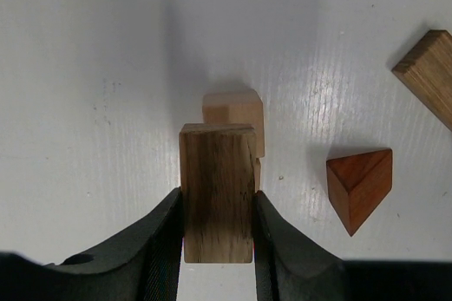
Question: Across the image, toward the brown wooden cuboid at 217,185, which way does the tan cuboid at 448,81 need to go? Left or right?
Answer: left

Question: Keeping the reddish-brown triangular wedge where it is, which way must the tan cuboid at 448,81 be moved to reach it, right or left?
Answer: left

Question: Which horizontal direction does the tan cuboid at 448,81 take toward the light tan block at 234,112 in this image, right or left?
Answer: left

Question: The reddish-brown triangular wedge doesn't move. Which direction in the frame, up or down, does the tan cuboid at 448,81 have to travel to reach it?
Answer: down

